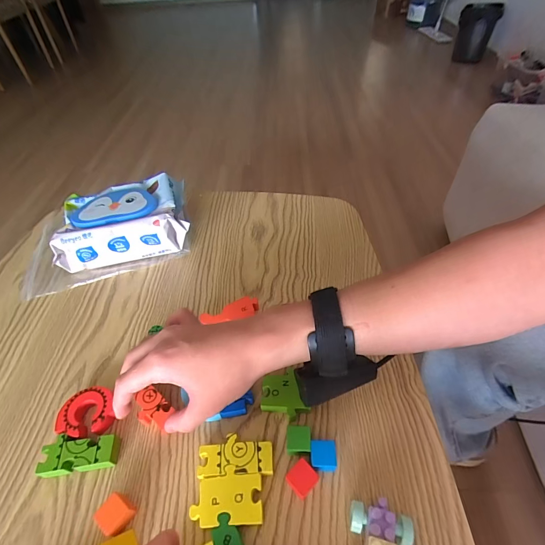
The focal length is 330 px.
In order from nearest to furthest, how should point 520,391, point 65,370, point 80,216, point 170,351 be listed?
point 170,351 < point 520,391 < point 65,370 < point 80,216

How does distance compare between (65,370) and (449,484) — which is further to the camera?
(65,370)

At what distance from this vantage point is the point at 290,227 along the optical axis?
0.497 meters

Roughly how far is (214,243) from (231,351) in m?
0.251

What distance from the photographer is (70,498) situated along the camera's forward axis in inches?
10.93

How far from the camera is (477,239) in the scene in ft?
0.816

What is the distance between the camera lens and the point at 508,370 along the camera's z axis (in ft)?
0.963

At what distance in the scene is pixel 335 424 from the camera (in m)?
0.307

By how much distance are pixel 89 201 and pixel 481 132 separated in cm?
94.0

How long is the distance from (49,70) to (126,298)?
2.562 m

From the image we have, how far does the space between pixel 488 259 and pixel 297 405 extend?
0.657 ft

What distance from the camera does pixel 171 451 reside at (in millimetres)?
298

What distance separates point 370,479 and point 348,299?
15.6cm

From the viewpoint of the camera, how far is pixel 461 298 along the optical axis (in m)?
0.236

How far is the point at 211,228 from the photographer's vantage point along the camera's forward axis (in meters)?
0.500

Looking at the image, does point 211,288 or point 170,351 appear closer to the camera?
point 170,351

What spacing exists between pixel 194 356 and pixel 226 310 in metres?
0.124

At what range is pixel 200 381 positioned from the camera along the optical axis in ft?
0.834

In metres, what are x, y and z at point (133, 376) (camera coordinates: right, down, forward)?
(-0.110, 0.083, 0.258)

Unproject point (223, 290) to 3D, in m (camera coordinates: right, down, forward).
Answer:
(-0.062, 0.023, 0.419)

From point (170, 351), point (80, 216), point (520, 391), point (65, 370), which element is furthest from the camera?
point (80, 216)

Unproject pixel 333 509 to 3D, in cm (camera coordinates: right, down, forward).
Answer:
(4.9, 19.1, 26.3)

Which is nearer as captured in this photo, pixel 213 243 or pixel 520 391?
pixel 520 391
